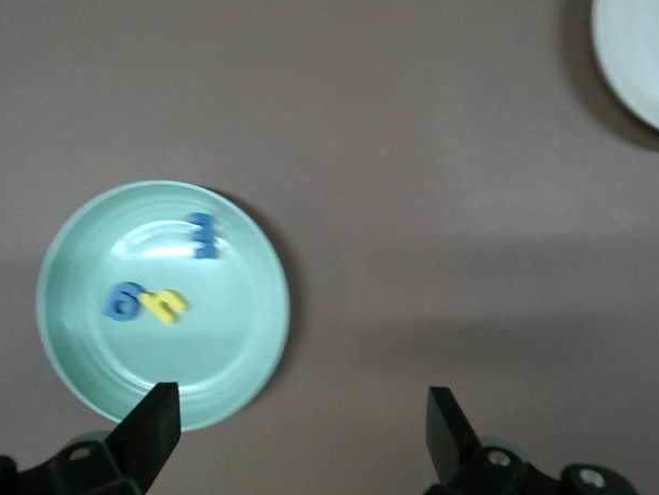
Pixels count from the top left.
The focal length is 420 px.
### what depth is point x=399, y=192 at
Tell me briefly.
Point x=399, y=192 lies at roughly 0.349 meters from the camera.

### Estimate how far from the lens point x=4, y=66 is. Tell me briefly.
The camera's distance to point x=4, y=66 comes out to 0.356 meters.

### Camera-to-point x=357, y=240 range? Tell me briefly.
The distance between the lens and point x=357, y=240 is 0.351 meters.

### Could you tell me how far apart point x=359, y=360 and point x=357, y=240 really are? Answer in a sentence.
A string stretched from point x=359, y=360 to point x=357, y=240 would measure 0.100 meters.

